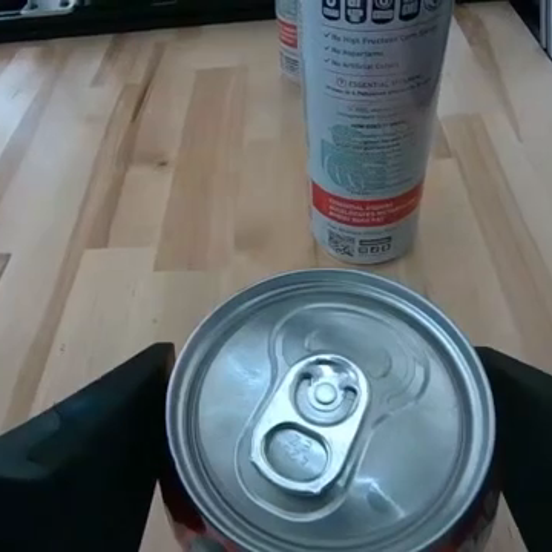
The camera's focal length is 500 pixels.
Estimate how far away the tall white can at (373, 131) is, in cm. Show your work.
Physical size ≈ 5.2 cm
Opposite edges: (307, 131), (433, 131)
Size in pixels = 433 - 307 = 126 px
Distance = focal length * physical size / size in pixels = 500 * 5.2 / 126 = 20.6 cm
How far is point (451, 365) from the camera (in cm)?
8.6
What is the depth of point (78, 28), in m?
0.46
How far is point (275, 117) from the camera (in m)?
0.35
